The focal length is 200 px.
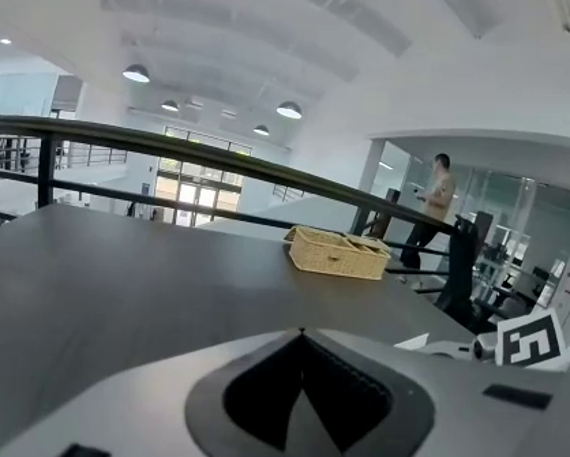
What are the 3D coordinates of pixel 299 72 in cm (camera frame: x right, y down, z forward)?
(29.6, -364.8, 412.1)

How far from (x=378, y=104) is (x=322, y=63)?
5.341ft

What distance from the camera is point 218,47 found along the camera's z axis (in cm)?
353.3

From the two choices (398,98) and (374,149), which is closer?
(398,98)

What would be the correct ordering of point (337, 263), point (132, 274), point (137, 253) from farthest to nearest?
point (337, 263) > point (137, 253) > point (132, 274)

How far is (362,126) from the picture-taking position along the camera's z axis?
3.51 m

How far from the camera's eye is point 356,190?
3.085 ft

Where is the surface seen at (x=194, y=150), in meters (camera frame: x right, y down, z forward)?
(-0.319, -0.271, 0.666)

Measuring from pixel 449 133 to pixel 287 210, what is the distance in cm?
224.0

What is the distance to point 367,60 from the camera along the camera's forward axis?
3124 mm

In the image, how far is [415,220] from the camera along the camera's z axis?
1120 millimetres

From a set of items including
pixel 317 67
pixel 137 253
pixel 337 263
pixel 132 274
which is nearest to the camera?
pixel 132 274

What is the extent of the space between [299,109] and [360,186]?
1.93 metres

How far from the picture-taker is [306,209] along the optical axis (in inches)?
89.11

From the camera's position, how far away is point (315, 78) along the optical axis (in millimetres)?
4207

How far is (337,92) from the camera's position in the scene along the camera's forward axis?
4.44 m

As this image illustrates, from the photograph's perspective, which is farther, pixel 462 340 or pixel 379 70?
pixel 379 70

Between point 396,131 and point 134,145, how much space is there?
328.9cm

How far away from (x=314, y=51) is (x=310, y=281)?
15.045 feet

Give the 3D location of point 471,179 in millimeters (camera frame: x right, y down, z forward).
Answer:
(3579, -956, 3041)

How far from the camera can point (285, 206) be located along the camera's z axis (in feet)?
7.43

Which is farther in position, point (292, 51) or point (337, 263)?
point (292, 51)

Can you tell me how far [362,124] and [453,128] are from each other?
6.338 feet
